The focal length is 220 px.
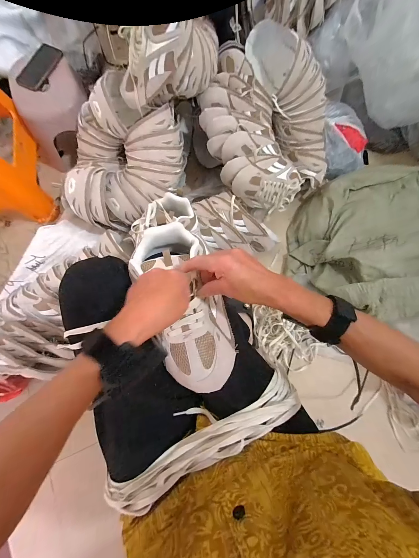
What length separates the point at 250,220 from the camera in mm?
640

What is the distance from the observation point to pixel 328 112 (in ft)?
2.479

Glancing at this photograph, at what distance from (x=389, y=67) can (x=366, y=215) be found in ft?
1.482

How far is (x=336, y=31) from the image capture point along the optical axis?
756 millimetres

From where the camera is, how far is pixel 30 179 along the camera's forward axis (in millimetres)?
716

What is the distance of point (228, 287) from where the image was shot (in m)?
0.265

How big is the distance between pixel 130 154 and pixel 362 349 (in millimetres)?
684

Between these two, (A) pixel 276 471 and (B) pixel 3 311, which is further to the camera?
(B) pixel 3 311

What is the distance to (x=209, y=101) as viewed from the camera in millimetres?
645

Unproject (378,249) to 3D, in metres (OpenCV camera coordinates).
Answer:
(0.469, -0.081, 0.608)

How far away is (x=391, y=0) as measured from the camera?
64.5 centimetres

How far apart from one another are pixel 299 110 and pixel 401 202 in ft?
1.402

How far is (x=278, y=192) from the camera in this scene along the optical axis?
671mm

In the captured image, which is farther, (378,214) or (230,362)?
(378,214)

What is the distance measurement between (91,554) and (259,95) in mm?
1330

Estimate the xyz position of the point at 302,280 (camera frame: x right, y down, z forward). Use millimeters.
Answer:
(290, 6, 678)

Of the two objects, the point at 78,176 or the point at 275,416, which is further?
the point at 78,176

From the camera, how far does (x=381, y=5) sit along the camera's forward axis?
690 millimetres

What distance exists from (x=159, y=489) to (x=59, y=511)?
0.577 m

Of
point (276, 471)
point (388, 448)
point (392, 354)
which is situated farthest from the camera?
point (388, 448)

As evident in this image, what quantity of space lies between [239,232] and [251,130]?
11.57 inches

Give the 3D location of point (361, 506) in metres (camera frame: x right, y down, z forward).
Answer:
(0.132, 0.197, 0.189)

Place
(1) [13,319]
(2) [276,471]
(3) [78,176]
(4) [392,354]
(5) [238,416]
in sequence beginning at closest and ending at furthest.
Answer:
(4) [392,354] → (2) [276,471] → (5) [238,416] → (1) [13,319] → (3) [78,176]
